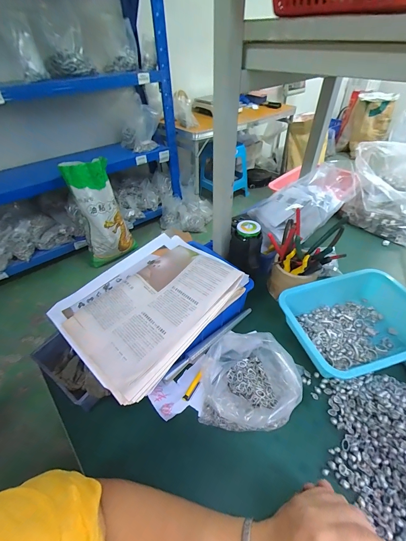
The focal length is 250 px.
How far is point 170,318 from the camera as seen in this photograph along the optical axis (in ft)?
1.44

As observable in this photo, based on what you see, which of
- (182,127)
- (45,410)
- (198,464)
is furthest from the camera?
(182,127)

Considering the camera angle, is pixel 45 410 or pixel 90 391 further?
pixel 45 410

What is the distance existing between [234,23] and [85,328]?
50.7cm

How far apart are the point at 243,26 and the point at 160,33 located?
137.5cm

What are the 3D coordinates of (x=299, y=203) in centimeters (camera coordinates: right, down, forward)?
(22.7, -15.9, 59.1)

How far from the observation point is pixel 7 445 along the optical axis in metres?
1.08

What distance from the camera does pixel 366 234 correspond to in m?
0.77

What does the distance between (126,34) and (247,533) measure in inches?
77.82

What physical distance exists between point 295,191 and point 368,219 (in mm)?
330

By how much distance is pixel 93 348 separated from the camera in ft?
1.37

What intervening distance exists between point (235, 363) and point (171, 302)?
0.16 meters

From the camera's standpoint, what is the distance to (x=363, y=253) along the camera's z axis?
69.4cm

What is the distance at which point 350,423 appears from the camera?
0.40 meters

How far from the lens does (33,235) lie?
5.963 feet

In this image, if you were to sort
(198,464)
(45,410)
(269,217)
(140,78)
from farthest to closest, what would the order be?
(140,78), (45,410), (269,217), (198,464)

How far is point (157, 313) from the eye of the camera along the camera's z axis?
0.45 metres

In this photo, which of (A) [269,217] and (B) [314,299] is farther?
(A) [269,217]

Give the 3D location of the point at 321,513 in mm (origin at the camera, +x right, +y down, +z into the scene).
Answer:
(110, 226, 233)

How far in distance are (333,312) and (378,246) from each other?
315 mm

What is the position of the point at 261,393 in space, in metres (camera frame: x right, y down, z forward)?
(0.098, 0.205, 0.419)

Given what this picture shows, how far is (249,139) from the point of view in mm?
2289
